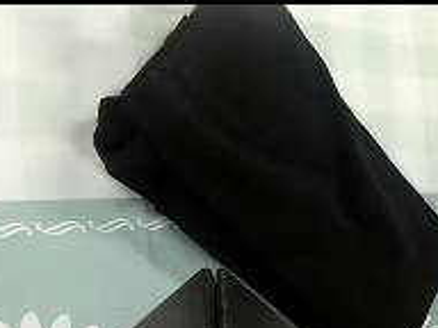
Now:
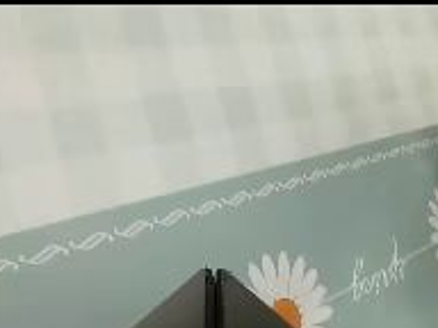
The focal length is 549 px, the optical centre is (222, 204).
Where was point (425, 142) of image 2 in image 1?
out of view
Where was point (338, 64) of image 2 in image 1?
out of view
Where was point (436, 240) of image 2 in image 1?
out of view
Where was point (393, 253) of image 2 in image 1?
out of view
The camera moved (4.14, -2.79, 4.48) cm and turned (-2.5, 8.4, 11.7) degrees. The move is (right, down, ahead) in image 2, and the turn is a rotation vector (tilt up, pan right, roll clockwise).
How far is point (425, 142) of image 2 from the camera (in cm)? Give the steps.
Same point in image 1: out of view, so can't triangulate
Estimated depth ~ 64.6 cm
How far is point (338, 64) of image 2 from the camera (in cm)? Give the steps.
Same point in image 1: out of view, so can't triangulate
Estimated depth ~ 57.0 cm
